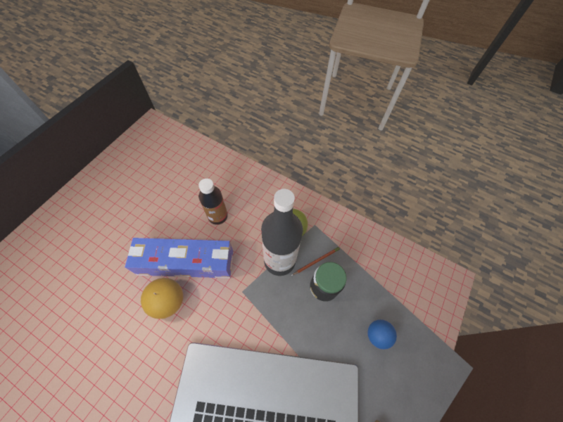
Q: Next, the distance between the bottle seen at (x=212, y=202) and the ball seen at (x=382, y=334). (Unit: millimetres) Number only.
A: 443
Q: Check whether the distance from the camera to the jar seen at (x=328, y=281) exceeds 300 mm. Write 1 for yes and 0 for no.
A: 1
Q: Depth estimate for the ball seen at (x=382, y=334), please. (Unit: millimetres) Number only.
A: 574
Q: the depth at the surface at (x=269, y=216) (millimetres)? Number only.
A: 502
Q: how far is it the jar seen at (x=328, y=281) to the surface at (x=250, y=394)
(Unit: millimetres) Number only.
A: 262
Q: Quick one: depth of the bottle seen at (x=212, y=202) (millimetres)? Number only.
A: 639
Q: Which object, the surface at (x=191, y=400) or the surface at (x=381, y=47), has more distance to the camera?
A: surface at (x=381, y=47)
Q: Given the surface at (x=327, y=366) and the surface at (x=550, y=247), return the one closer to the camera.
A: surface at (x=327, y=366)
